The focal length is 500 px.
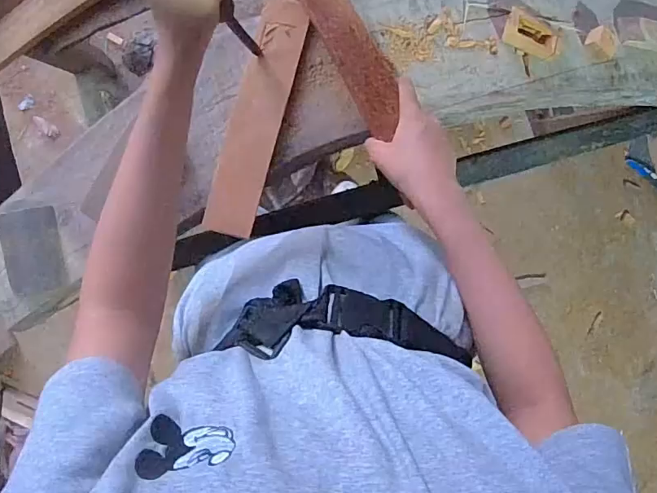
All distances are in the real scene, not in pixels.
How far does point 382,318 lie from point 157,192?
0.596 feet

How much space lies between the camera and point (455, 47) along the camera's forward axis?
1.637 feet

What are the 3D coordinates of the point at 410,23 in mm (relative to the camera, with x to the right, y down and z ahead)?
(94, -235, 494)

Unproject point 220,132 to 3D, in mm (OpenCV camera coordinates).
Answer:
(-108, -118, 497)

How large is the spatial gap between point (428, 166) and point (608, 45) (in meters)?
0.292

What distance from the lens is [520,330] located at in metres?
0.364

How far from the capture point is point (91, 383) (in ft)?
0.858

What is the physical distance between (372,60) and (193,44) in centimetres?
19.3

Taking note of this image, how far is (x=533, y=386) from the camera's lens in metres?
0.353

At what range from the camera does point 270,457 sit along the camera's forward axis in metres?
0.221

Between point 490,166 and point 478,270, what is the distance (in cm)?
27.4

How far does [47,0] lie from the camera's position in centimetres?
51.3

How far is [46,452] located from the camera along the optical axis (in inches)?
8.39

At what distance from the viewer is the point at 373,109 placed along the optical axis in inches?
18.04

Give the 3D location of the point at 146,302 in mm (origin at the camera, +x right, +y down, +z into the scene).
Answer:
(-126, 39, 331)

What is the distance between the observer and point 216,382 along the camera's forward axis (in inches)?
11.39

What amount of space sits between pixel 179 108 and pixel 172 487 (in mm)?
246
